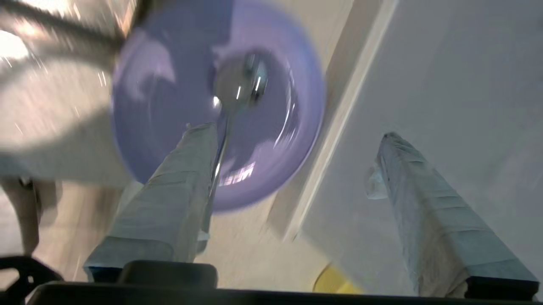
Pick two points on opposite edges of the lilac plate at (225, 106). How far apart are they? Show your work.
Actual size ~ 20.0 cm
Endpoints: (112, 106), (324, 106)
Apparent size = 324 - 112 = 212 px
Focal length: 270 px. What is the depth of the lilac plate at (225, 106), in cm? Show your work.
Distance = focal length * actual size / apparent size = 270 * 20.0 / 212 = 25.5 cm
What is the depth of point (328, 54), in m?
0.312
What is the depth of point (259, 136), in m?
0.295
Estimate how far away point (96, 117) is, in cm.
22.1
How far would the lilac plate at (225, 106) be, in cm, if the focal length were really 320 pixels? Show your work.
Distance = focal length * actual size / apparent size = 320 * 20.0 / 212 = 30.2 cm
